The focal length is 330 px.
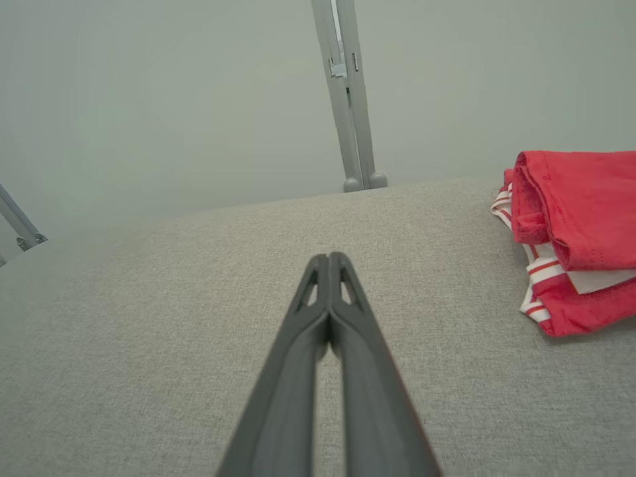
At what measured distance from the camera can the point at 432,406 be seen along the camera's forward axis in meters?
0.198

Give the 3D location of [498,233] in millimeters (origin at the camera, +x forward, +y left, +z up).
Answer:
(308, -172, 5)

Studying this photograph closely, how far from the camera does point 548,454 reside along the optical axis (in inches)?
6.56

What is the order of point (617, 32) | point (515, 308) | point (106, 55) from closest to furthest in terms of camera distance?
point (515, 308), point (617, 32), point (106, 55)

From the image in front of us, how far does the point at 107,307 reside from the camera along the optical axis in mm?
345

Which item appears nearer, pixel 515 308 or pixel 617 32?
pixel 515 308

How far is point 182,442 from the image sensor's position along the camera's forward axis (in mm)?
216

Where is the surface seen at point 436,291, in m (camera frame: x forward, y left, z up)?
(0.264, -0.096, -0.043)

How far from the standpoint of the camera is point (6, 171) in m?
0.821

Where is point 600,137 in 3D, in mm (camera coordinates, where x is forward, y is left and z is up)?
(600, -541, 193)

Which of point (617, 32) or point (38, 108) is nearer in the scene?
point (617, 32)

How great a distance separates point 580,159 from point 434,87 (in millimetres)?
406

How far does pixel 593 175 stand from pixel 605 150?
0.506 meters

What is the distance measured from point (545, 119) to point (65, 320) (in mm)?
815

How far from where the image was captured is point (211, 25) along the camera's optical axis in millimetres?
588

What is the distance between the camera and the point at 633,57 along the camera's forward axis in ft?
1.705

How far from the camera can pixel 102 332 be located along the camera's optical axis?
314mm

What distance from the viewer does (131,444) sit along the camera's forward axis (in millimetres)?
222

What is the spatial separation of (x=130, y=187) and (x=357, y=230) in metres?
0.707

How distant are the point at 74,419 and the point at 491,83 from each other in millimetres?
746

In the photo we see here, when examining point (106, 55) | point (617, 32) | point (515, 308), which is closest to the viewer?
point (515, 308)

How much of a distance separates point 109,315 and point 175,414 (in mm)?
161

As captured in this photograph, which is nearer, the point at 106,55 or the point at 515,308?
the point at 515,308
